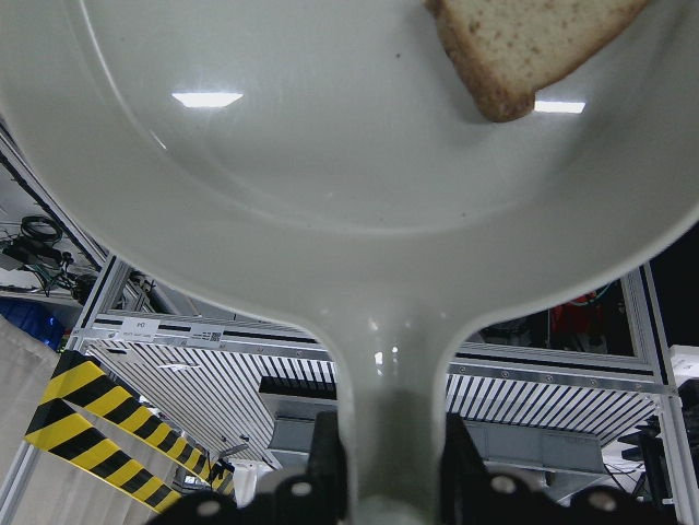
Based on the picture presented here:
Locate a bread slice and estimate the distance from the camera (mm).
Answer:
(535, 45), 170 mm

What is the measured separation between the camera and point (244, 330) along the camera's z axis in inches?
40.56

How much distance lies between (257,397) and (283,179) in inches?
43.53

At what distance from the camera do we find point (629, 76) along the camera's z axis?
0.565ft

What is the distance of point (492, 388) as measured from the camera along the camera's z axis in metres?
0.993

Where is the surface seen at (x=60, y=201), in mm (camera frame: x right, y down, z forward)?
(-75, -16, 131)

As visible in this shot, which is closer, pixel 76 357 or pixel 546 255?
pixel 546 255

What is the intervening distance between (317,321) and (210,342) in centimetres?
92.9

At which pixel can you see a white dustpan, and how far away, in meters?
(329, 209), 0.193 meters

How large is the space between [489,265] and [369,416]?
0.063 metres

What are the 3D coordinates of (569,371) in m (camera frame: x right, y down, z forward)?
(0.405, 0.202, 0.945)

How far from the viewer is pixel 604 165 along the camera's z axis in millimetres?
173

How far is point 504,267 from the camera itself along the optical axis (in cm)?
15.9

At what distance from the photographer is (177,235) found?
15.8 cm

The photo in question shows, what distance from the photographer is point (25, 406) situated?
5.605 feet

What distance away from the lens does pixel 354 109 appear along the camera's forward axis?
0.610 ft

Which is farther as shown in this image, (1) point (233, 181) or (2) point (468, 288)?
(1) point (233, 181)

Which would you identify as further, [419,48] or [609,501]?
[419,48]

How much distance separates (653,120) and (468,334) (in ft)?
0.315
